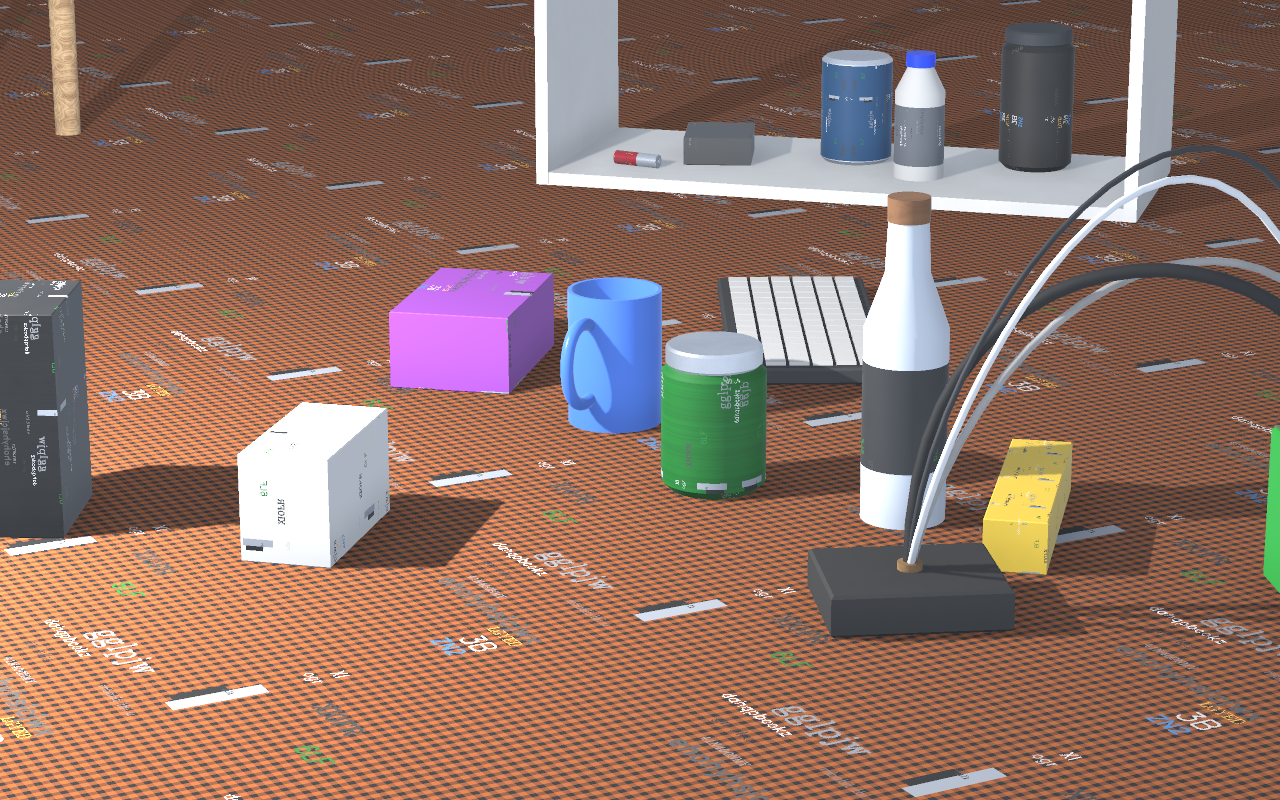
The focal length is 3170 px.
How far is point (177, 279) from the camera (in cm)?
289.2
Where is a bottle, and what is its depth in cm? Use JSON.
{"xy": [902, 367], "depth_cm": 217.3}
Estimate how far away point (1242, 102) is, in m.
3.694
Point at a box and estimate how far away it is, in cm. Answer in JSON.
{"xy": [313, 484], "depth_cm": 211.5}
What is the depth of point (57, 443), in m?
2.171
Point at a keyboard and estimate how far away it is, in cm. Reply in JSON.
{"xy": [800, 325], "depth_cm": 266.9}
